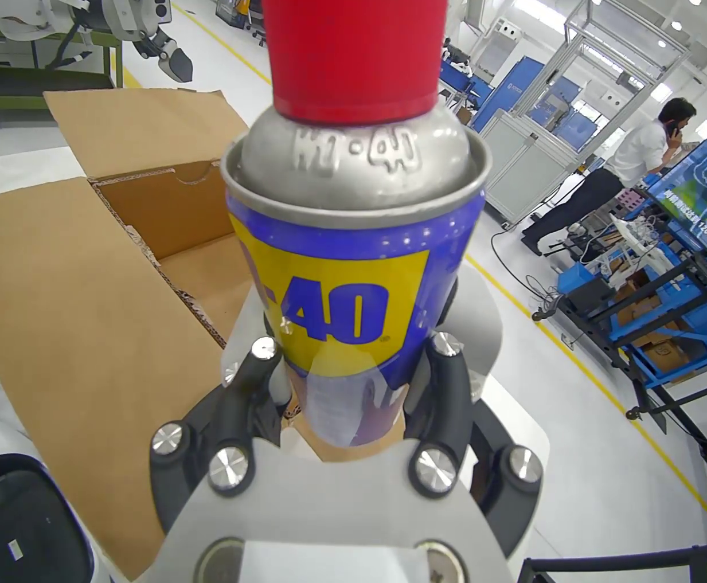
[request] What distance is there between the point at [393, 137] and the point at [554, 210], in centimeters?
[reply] ~360.5 centimeters
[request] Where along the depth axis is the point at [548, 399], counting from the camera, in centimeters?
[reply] Approximately 166.5 centimeters.
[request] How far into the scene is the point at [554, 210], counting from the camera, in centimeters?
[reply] It's roughly 284.4 centimeters from the lens.
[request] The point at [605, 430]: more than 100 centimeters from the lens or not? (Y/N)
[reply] Y
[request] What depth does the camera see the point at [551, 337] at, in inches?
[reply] The point at [551, 337] sits about 83.7 inches away.
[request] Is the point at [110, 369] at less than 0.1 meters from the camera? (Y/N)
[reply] N
